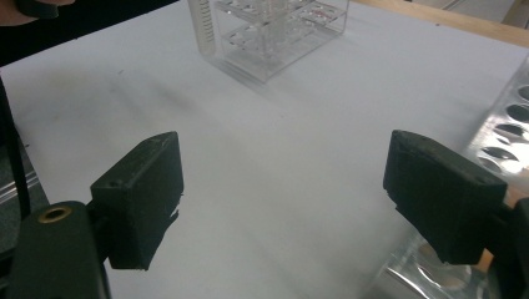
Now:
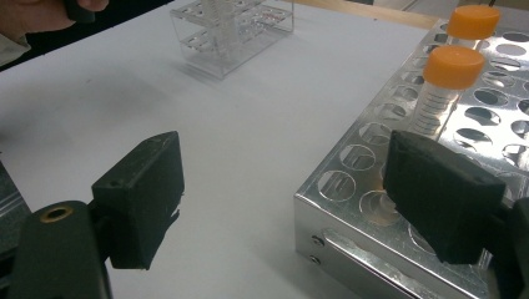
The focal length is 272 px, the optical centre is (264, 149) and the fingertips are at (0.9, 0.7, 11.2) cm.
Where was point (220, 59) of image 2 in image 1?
[265, 59]
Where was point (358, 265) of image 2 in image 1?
out of view
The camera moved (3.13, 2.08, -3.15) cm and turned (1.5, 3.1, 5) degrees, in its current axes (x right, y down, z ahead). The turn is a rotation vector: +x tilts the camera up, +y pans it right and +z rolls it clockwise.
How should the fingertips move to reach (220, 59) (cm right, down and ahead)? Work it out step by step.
In image 1: (265, 59)
Lens distortion: small
With the camera's turn undone = (265, 59) rotated by (-1.5, -3.1, -5) degrees = (243, 68)
Parallax in x = 243 − 220 = 23 px
Pixels from centre = 243 − 264 = -21 px
Depth = (focal length × move right − pixels from centre × move ahead) / parallax = (272 × 3.13 − (-21) × (-3.15)) / 23 = (851.36 − 66.15) / 23 = 785.21 / 23 = 34.1 cm
Right of the camera = (x − centre x) × depth / focal length = (220 − 264) × 34.1 / 272 = -5.5 cm
Down from the camera = (y − centre y) × depth / focal length = (59 − 149) × 34.1 / 272 = -11.3 cm
Offset = (right, down, depth) − fingertips = (-5.5, -11.3, 34.1) − (0.9, 0.7, 11.2) = (-6.4, -12.0, 22.9) cm
Between the fingers? no
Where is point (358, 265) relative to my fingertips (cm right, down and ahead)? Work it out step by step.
In image 1: out of view, so can't triangulate
Depth ≈ 14.4 cm
Right of the camera = (x − centre x) × depth / focal length = (358 − 264) × 14.4 / 272 = 5.0 cm
Down from the camera = (y − centre y) × depth / focal length = (265 − 149) × 14.4 / 272 = 6.1 cm
Offset = (right, down, depth) − fingertips = (5.0, 6.1, 14.4) − (0.9, 0.7, 11.2) = (4.1, 5.4, 3.2) cm
Between the fingers? no
